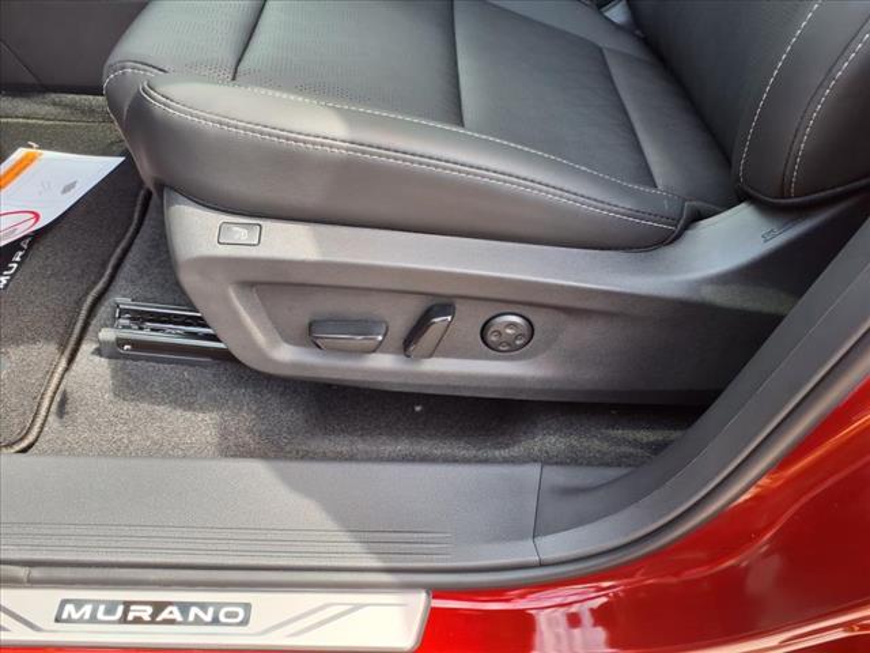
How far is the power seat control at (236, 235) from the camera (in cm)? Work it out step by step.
Opposite edges: (218, 233), (261, 235)
Real span ≈ 3.3 cm
Apparent span = √((261 − 218)² + (235 − 233)²) = 43 px
Focal length ≈ 680 px
Distance from the camera = focal length × real span ÷ apparent span = 680 × 3.3 ÷ 43 = 52.2 cm
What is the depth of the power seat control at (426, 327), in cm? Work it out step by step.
Opposite edges: (446, 302), (411, 358)
Real span ≈ 5.8 cm
Apparent span = √((446 − 411)² + (358 − 302)²) = 66 px
Distance from the camera = focal length × real span ÷ apparent span = 680 × 5.8 ÷ 66 = 59.8 cm
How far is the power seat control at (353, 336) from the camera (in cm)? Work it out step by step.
Opposite edges: (308, 334), (385, 336)
Real span ≈ 6.8 cm
Apparent span = √((385 − 308)² + (336 − 334)²) = 77 px
Distance from the camera = focal length × real span ÷ apparent span = 680 × 6.8 ÷ 77 = 60.1 cm
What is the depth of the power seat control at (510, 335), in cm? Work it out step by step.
Opposite edges: (480, 332), (534, 332)
Real span ≈ 4.8 cm
Apparent span = 534 − 480 = 54 px
Distance from the camera = focal length × real span ÷ apparent span = 680 × 4.8 ÷ 54 = 60.4 cm
